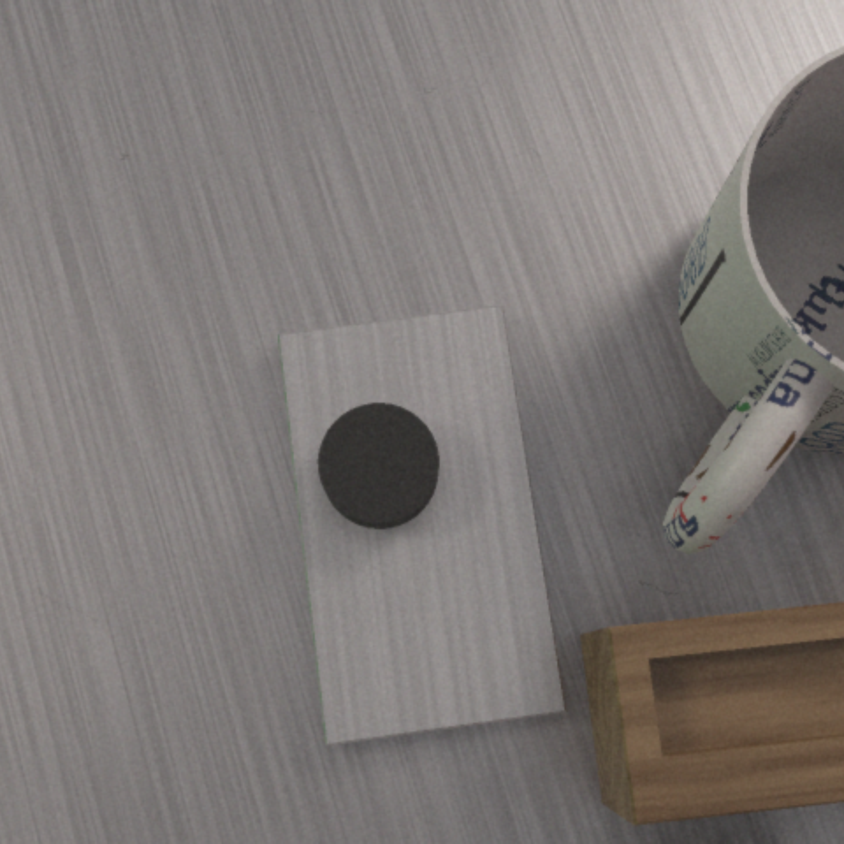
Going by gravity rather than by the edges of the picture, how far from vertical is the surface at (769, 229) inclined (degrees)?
90
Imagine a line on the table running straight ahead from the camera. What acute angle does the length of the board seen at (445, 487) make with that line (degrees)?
9
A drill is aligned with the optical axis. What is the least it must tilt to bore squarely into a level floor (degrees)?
12
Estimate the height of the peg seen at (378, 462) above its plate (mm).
11
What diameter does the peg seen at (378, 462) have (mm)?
26
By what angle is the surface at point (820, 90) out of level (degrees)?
89
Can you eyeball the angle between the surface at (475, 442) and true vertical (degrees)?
90
